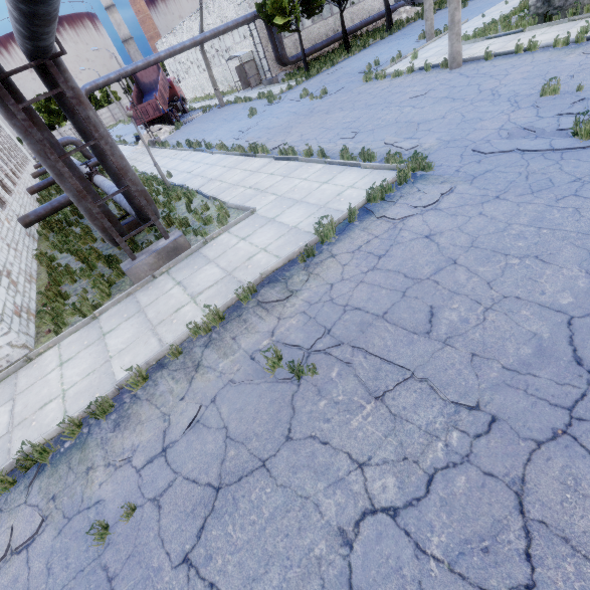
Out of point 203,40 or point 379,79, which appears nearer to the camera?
point 379,79

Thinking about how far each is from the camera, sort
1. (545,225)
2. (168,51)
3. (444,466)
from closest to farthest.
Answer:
1. (444,466)
2. (545,225)
3. (168,51)

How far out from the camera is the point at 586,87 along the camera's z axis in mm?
8213

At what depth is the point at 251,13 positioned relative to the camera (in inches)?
1011

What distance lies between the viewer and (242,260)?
7.57 metres

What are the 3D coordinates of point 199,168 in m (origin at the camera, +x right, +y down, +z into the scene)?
(-4.71, -6.24, 15.53)

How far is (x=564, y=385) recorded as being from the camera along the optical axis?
3.49m

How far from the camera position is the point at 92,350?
22.6ft

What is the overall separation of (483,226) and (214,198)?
8.59 meters

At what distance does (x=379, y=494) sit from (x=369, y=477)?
0.17 meters

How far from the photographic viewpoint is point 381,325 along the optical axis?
15.7 ft

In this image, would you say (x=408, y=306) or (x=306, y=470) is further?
(x=408, y=306)

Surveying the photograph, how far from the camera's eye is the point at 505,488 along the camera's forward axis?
3.02 metres

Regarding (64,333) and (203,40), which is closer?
(64,333)

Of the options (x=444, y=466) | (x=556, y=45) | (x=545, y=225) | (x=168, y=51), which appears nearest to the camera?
(x=444, y=466)

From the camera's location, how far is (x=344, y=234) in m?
6.97

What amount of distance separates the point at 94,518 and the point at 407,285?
17.7 ft

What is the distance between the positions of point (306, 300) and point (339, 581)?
380 cm

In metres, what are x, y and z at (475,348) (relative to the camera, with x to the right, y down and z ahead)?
(2.25, 0.66, 4.10)

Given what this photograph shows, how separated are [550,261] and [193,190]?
1129cm

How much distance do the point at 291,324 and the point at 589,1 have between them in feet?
59.1

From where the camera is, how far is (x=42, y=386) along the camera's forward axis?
256 inches

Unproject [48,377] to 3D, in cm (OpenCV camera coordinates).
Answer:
(-520, 173, 667)
